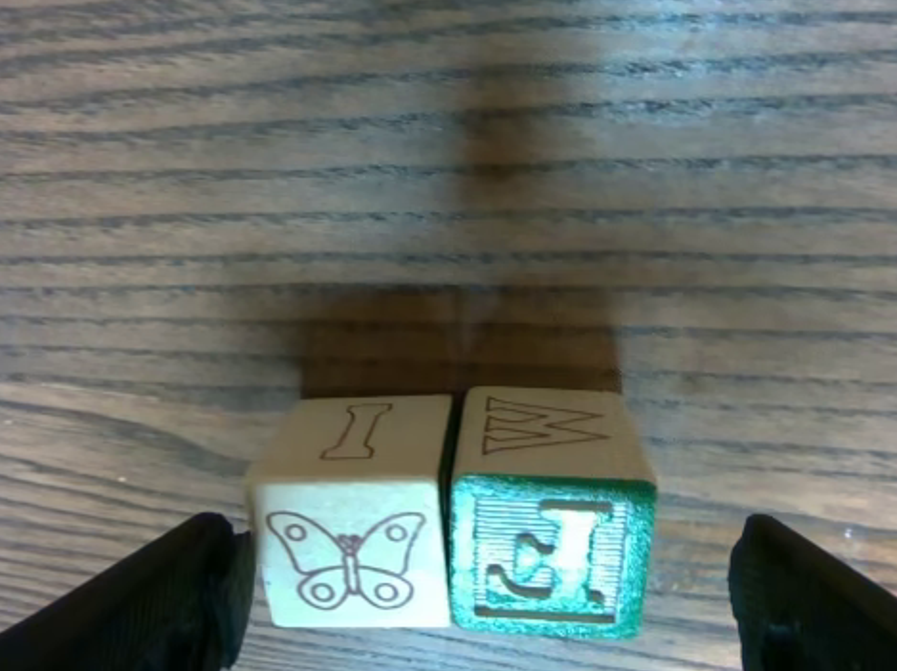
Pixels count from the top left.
1. How wide does the hand have to open to take the green-faced cube at (553,492)? Roughly is fine.
30 millimetres.
2. Width of the butterfly cube at (345,473) greater than 40 millimetres?
No.
3. Give me the depth of the green-faced cube at (553,492). Roughly is fine.
91 millimetres.
